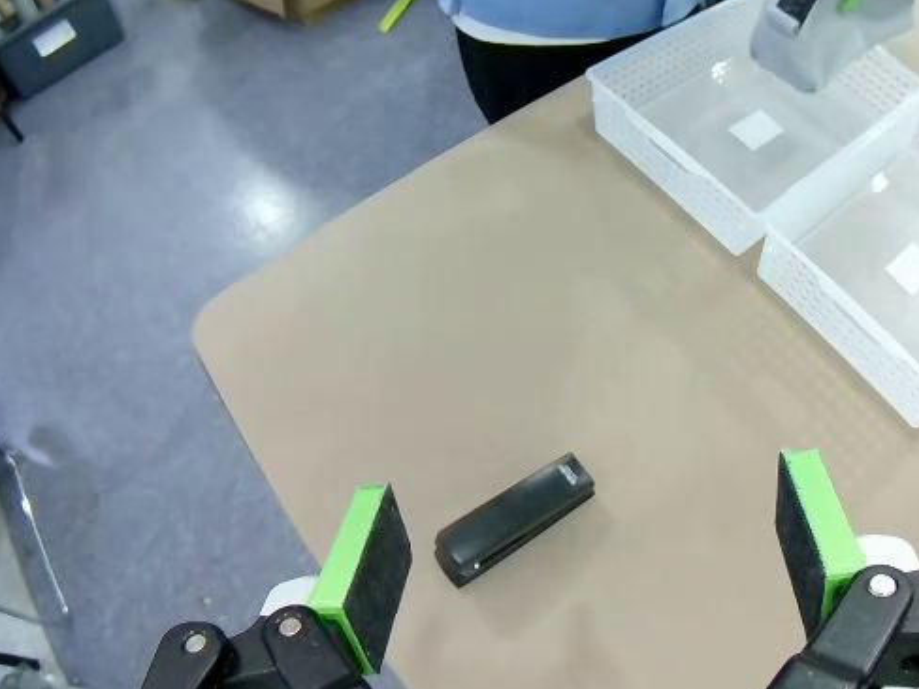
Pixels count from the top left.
What does the stapler near x=515, y=522 measure lengthwise?
[A] 12cm
[B] 8cm
[C] 6cm
[D] 4cm
Answer: A
